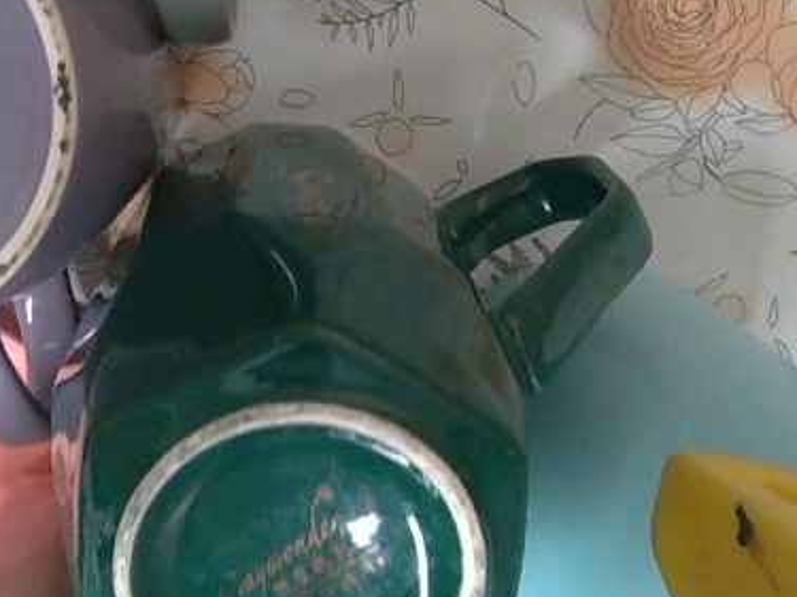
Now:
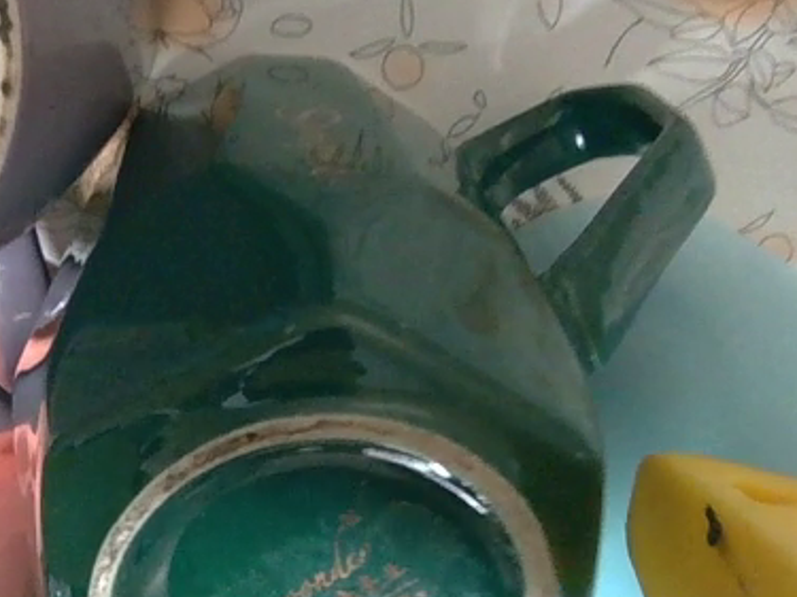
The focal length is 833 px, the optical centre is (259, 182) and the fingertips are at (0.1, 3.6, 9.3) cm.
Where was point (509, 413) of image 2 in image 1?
[452, 411]
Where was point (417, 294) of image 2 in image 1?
[385, 318]
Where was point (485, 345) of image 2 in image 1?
[437, 359]
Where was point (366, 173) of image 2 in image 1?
[349, 223]
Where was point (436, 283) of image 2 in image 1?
[401, 310]
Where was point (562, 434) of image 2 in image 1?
[495, 432]
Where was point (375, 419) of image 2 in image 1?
[343, 408]
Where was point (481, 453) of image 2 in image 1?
[427, 440]
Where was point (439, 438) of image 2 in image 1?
[395, 426]
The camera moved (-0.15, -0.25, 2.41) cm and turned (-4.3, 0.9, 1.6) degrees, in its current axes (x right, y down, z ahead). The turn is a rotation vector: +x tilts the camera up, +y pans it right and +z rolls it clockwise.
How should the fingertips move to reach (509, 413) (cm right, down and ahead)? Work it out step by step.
Same point in image 1: (452, 411)
Lens distortion: small
With the camera's turn undone = (452, 411) rotated by (4.3, -0.9, -1.6) degrees = (440, 339)
Shift in y = 339 - 413 = -74 px
Pixels from centre = 339 - 182 = 157 px
Depth = (focal length × move down - pixels from centre × move ahead) / shift = (833 × (-0.25) - 157 × 2.41) / (-74) = (-208.25 - 378.37) / (-74) = -586.62 / (-74) = 7.9 cm
Right of the camera = (x - centre x) × depth / focal length = (509 - 259) × 7.9 / 833 = 2.4 cm
Down from the camera = (y - centre y) × depth / focal length = (413 - 182) × 7.9 / 833 = 2.2 cm
Offset = (right, down, depth) - fingertips = (2.4, 2.2, 7.9) - (0.1, 3.6, 9.3) = (2.3, -1.4, -1.4) cm
Between the fingers? maybe
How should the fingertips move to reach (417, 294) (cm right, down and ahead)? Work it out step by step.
Same point in image 1: (385, 318)
Lens distortion: small
With the camera's turn undone = (385, 318) rotated by (4.3, -0.9, -1.6) degrees = (373, 251)
Shift in x = 373 - 417 = -44 px
Pixels from centre = 373 - 259 = 114 px
Depth = (focal length × move right - pixels from centre × move ahead) / shift = (833 × (-0.15) - 114 × 2.41) / (-44) = (-124.95 - 274.74) / (-44) = -399.69 / (-44) = 9.1 cm
Right of the camera = (x - centre x) × depth / focal length = (417 - 259) × 9.1 / 833 = 1.7 cm
Down from the camera = (y - centre y) × depth / focal length = (294 - 182) × 9.1 / 833 = 1.2 cm
Offset = (right, down, depth) - fingertips = (1.7, 1.2, 9.1) - (0.1, 3.6, 9.3) = (1.6, -2.4, -0.2) cm
Between the fingers? no
